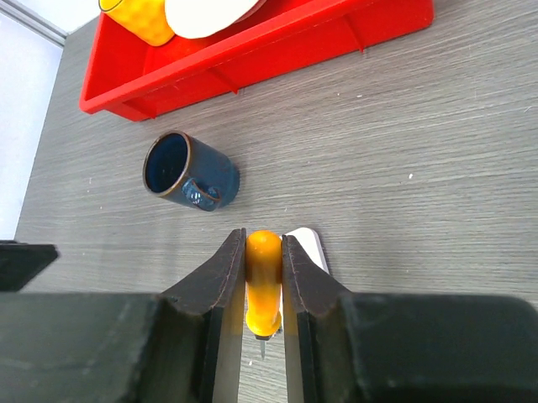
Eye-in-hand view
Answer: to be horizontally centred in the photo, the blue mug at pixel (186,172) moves right.
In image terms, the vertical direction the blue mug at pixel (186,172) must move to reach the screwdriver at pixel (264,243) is down.
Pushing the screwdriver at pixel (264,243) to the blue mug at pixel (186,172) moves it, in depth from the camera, farther
